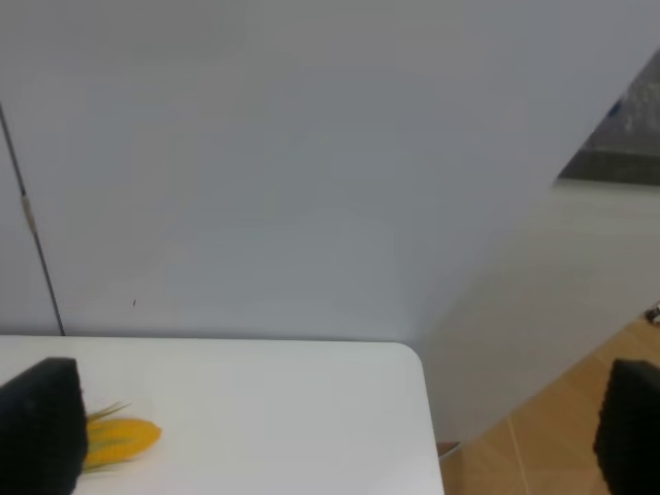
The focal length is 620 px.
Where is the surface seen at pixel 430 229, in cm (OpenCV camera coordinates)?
(8.8, -1.8, 53.0)

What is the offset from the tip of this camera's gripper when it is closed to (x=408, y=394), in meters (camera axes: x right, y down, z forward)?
(0.087, 0.132, 0.585)

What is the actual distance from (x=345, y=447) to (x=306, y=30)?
1.467 ft

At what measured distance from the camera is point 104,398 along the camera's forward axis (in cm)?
61.9

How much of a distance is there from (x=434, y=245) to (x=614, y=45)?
22.7 centimetres

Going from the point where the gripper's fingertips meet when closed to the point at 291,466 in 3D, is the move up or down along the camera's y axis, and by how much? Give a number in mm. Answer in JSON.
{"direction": "down", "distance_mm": 186}

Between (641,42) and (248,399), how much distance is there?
481 millimetres

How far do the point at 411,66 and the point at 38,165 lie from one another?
259mm

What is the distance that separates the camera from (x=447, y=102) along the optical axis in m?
0.404

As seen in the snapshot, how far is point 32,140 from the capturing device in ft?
1.337

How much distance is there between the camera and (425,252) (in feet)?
1.837

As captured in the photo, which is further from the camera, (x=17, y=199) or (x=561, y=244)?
(x=561, y=244)

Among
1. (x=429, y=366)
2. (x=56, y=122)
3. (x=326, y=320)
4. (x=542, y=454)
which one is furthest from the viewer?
(x=542, y=454)

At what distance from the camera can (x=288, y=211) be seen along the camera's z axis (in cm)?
49.4

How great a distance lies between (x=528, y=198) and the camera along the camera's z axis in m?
0.503

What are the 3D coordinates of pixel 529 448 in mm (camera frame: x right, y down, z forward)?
(423, 413, 1314)

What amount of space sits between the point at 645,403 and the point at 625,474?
0.016 metres

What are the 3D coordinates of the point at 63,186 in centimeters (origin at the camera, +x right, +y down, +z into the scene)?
(-18.9, -4.6, 44.8)

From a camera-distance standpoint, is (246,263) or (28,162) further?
(246,263)

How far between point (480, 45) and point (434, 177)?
122 mm

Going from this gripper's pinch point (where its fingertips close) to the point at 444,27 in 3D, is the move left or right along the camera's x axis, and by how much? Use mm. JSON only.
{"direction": "right", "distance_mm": 62}

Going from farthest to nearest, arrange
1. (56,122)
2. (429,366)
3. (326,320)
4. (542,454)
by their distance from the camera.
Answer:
(542,454), (429,366), (326,320), (56,122)

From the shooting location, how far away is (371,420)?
676 mm

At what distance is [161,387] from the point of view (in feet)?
2.101

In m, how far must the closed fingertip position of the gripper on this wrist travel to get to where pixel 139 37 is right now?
0.292

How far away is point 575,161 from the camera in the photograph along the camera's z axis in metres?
0.499

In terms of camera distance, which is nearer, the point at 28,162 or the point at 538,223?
the point at 28,162
